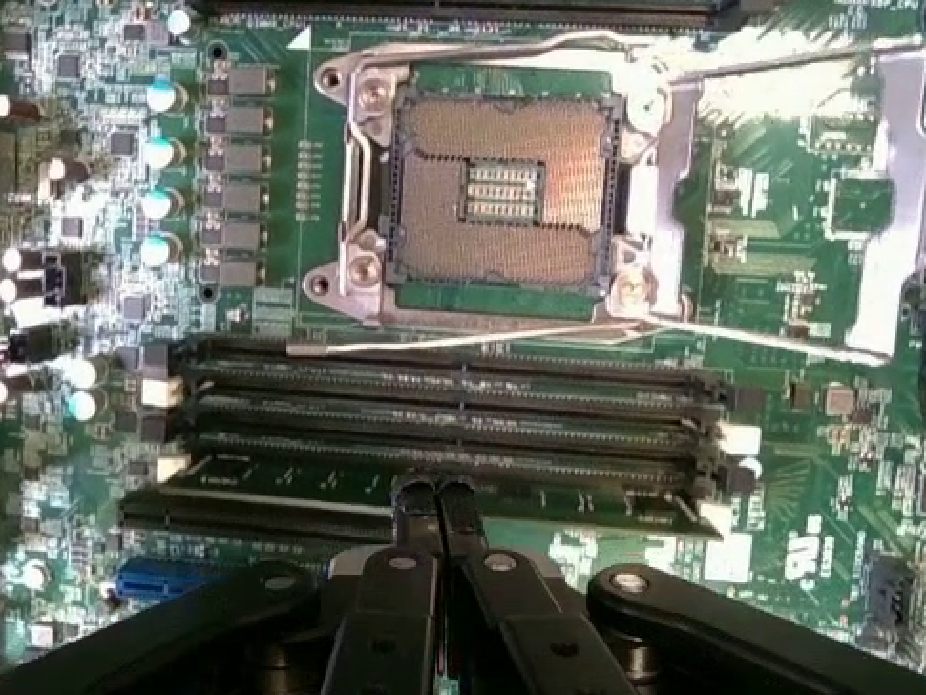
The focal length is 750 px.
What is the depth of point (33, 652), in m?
0.225
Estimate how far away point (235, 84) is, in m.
0.199
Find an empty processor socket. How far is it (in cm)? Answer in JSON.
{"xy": [503, 188], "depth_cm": 19.8}
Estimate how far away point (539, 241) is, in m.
0.197
